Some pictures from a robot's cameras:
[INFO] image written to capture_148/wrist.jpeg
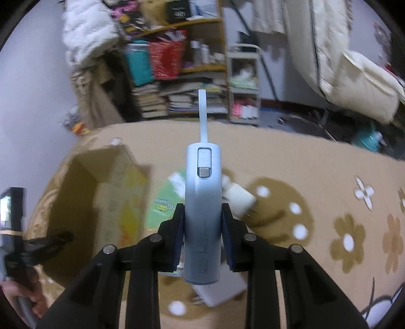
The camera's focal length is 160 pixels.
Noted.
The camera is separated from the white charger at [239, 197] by 0.258 m.
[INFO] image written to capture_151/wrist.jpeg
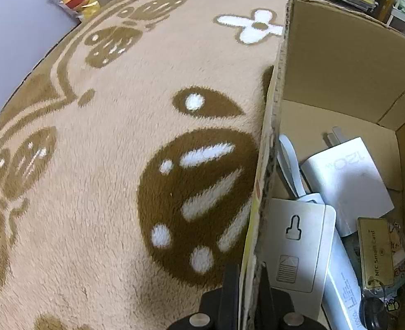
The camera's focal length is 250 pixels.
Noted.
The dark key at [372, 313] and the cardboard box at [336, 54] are 0.184 m apart.
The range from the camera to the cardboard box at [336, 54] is 0.158 m.
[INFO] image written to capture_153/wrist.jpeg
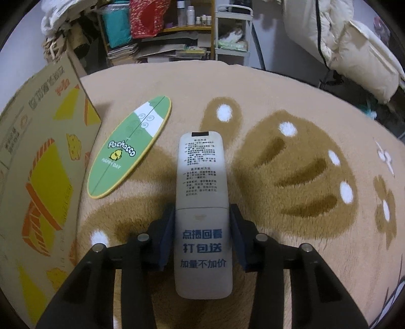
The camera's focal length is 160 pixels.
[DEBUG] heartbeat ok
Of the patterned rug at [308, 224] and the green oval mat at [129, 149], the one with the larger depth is the green oval mat.
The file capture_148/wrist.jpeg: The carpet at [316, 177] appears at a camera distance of 0.276 m.
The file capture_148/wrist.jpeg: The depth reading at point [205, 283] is 0.091 m.
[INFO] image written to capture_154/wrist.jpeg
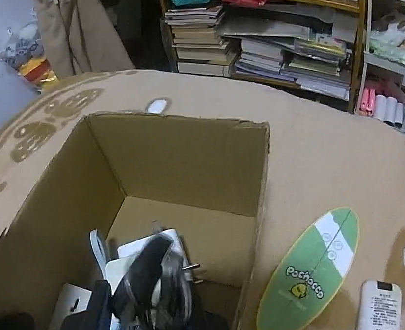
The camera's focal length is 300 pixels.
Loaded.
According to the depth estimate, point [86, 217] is 0.238 m from the camera.
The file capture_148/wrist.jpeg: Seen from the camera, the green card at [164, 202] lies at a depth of 0.285 m.
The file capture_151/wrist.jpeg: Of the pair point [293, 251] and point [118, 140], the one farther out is point [118, 140].
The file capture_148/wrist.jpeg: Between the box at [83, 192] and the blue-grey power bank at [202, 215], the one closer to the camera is the blue-grey power bank.
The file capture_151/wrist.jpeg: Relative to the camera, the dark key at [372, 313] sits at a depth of 0.115 m.
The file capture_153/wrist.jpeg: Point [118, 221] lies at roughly 0.114 m from the camera.
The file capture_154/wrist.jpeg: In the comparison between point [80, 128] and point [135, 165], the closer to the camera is point [80, 128].
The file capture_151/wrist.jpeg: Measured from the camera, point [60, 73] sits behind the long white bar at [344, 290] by 0.174 m.
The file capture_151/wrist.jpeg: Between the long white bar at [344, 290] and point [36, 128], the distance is 0.344 m.
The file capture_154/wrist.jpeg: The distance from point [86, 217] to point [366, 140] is 0.338 m.
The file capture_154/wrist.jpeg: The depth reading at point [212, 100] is 0.429 m.
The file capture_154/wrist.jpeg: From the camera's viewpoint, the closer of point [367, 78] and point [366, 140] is point [366, 140].
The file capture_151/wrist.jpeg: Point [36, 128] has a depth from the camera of 0.259 m.
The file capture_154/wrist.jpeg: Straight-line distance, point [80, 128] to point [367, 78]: 1.094 m.
